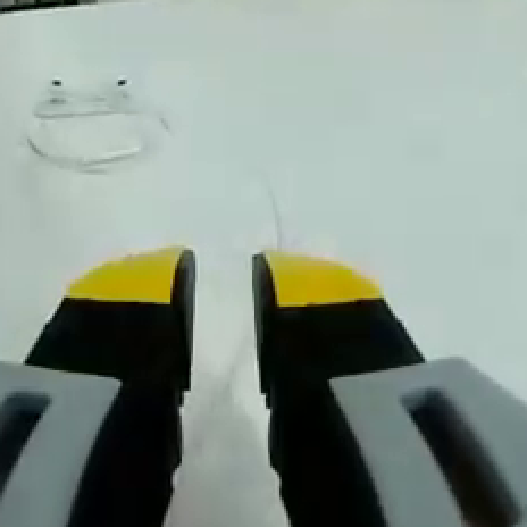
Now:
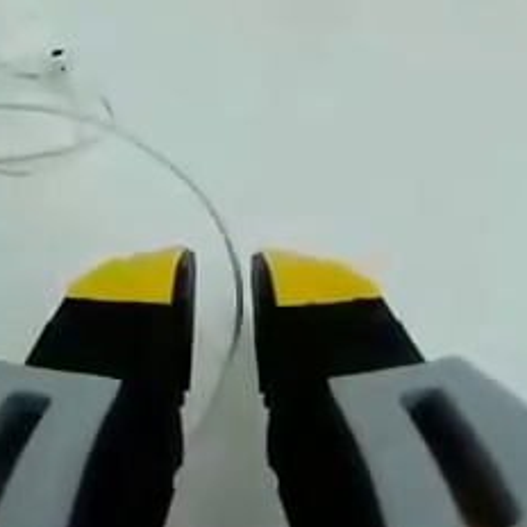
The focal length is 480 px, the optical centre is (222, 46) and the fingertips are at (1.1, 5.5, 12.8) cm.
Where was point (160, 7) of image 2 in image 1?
[197, 45]
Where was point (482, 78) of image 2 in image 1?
[470, 94]
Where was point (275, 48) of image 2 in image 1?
[297, 76]
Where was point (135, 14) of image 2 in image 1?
[177, 51]
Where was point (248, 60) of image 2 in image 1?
[276, 86]
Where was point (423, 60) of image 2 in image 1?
[420, 81]
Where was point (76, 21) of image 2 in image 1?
[128, 58]
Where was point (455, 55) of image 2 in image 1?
[447, 77]
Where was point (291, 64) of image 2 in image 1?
[311, 88]
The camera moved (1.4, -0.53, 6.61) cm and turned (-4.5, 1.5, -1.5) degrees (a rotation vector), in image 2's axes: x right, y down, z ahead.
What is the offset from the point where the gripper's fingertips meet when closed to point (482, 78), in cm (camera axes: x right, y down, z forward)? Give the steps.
Match in image 1: (470, 94)
Lens distortion: noticeable, but triangulation still works here
Without the rotation = (470, 94) rotated by (4.5, -1.5, 1.5) degrees = (452, 62)
Parallax in x = 452 - 482 = -30 px
Pixels from centre = 452 - 222 = 230 px
Depth = (focal length * move right - pixels from centre * move ahead) / parallax = (480 * 1.4 - 230 * 6.61) / (-30) = (672 - 1520.3) / (-30) = -848.3 / (-30) = 28.3 cm
Right of the camera ~ 17.1 cm
Down from the camera ~ 2.1 cm
From the fingertips = (right, down, depth) - fingertips = (17.1, 2.1, 28.3) - (1.1, 5.5, 12.8) = (16.0, -3.4, 15.5) cm
Between the fingers? no
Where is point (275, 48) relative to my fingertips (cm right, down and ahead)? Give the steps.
Match in image 1: (297, 76)
Lens distortion: small
Without the rotation = (297, 76) rotated by (4.5, -1.5, 1.5) degrees = (284, 40)
Parallax in x = 284 - 275 = 9 px, too small to triangulate
Estimated depth ~ 30.3 cm
Right of the camera = (x - centre x) * depth / focal length = (275 - 222) * 30.3 / 480 = 3.3 cm
Down from the camera = (y - centre y) * depth / focal length = (48 - 46) * 30.3 / 480 = 0.1 cm
From the fingertips = (right, down, depth) - fingertips = (3.3, 0.1, 30.3) - (1.1, 5.5, 12.8) = (2.2, -5.4, 17.5) cm
Between the fingers? no
